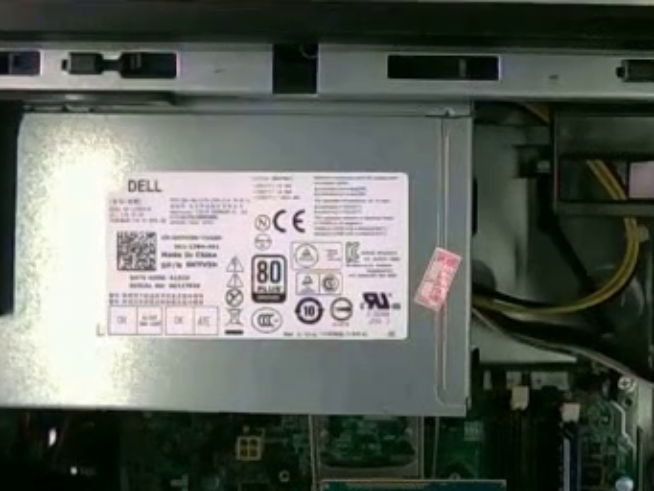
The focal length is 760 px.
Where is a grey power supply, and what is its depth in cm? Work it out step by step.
Location: (221, 259)
Endpoints: (14, 254), (467, 261)
Apparent size = √((467 - 14)² + (261 - 254)²) = 453 px
Physical size ≈ 11.6 cm
Depth = focal length × physical size / apparent size = 760 × 11.6 / 453 = 19.5 cm
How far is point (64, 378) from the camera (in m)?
0.194
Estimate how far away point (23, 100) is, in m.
0.192
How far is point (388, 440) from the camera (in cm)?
33.5
